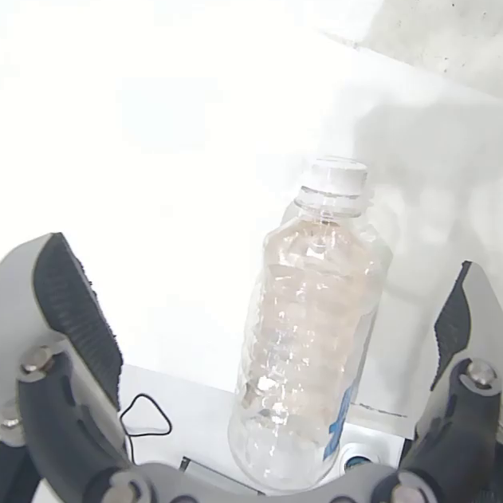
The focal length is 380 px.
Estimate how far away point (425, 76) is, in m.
0.18
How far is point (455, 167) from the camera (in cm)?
18.9
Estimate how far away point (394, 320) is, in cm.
22.5
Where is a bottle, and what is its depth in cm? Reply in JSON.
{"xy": [325, 261], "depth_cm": 18.1}
